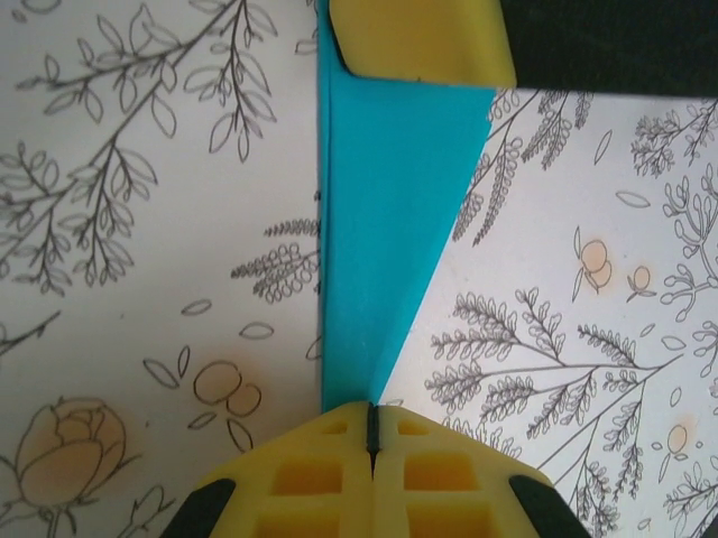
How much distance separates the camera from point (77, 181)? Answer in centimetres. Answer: 7.3 cm
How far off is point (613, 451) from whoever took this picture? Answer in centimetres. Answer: 12.6 cm
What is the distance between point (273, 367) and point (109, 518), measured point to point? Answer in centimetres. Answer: 3.9 cm
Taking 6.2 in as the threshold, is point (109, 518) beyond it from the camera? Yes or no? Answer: no
